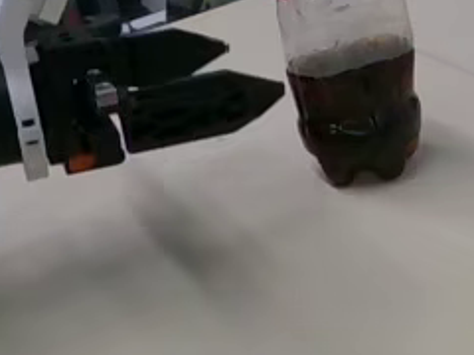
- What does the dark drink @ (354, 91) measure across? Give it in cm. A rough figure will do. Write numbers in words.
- Six centimetres.
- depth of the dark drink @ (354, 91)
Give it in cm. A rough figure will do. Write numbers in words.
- Thirty-eight centimetres.
